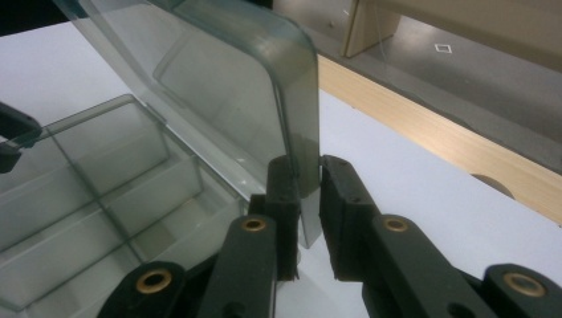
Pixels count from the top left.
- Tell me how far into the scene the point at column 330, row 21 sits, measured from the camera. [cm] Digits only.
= 204.8
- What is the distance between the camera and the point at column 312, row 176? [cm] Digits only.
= 10.6
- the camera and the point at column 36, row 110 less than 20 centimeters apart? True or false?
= false
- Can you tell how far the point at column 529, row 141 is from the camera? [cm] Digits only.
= 130.8
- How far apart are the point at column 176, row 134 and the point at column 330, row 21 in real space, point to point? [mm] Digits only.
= 2113
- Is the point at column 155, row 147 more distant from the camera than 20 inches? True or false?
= false
